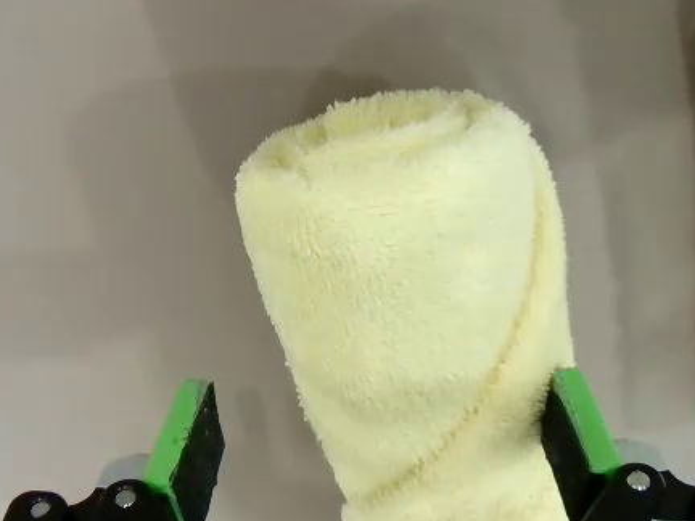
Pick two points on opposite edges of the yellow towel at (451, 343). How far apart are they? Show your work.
Actual size ~ 7.0 cm
Edge pixels: (293, 380), (567, 317)
Apparent size = sqrt((567 - 293)**2 + (380 - 317)**2) = 281 px
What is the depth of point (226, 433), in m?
0.199
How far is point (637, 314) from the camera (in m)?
0.226
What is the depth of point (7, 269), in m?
0.167
